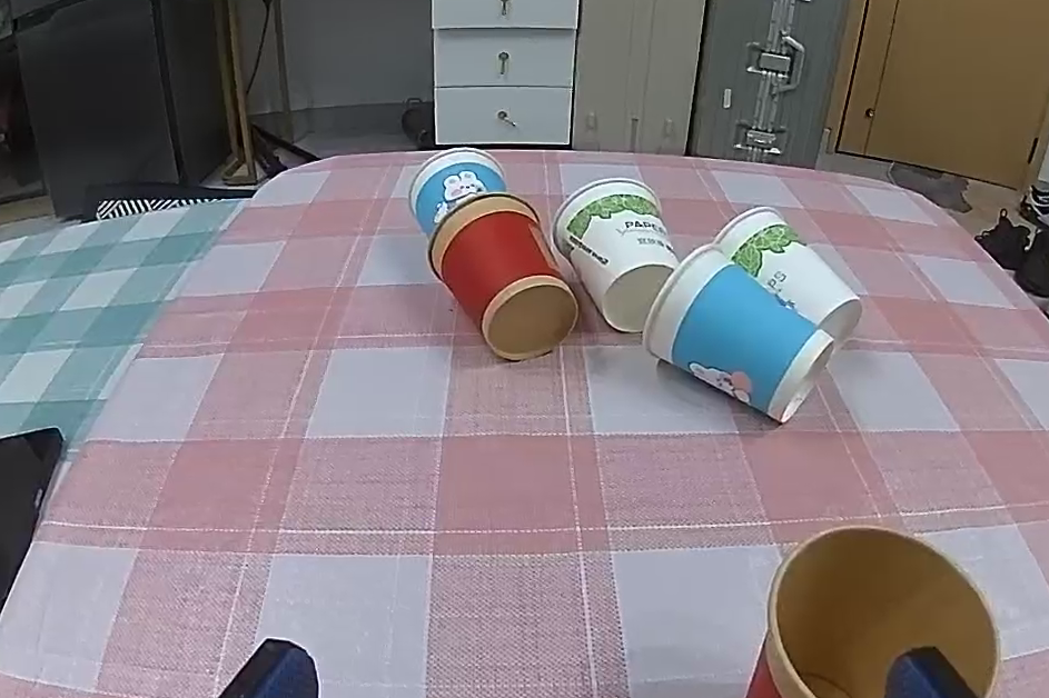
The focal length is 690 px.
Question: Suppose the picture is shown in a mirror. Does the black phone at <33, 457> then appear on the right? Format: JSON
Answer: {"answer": "yes"}

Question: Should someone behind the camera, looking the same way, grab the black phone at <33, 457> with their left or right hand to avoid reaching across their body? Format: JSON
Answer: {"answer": "left"}

